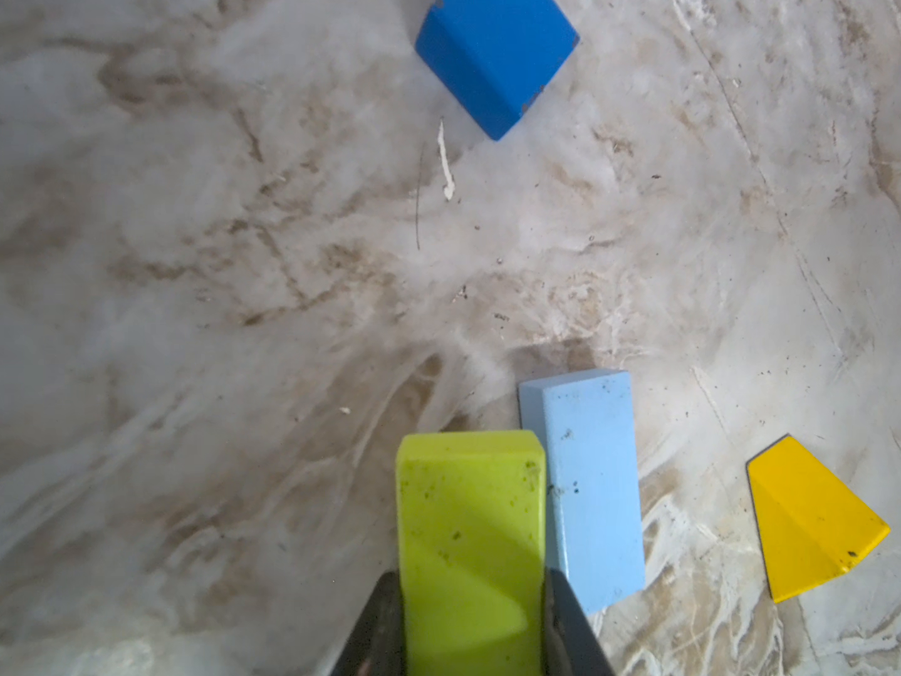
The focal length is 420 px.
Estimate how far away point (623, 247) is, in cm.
13.6
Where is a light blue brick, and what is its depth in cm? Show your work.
Position in the image: (575, 409)
Edge pixels: (573, 373), (595, 611)
Apparent span = √((595 - 573)² + (611 - 373)²) = 239 px
True span ≈ 6.2 cm
Distance = focal length × true span / apparent span = 420 × 6.2 / 239 = 10.9 cm
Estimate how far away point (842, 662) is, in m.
0.194
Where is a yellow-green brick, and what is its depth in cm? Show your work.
Position in the image: (470, 477)
Edge pixels: (400, 573), (543, 573)
Apparent span = 543 - 400 = 143 px
True span ≈ 2.9 cm
Distance = focal length × true span / apparent span = 420 × 2.9 / 143 = 8.5 cm
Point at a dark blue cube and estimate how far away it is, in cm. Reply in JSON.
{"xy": [495, 41], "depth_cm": 10.1}
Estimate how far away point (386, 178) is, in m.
0.106
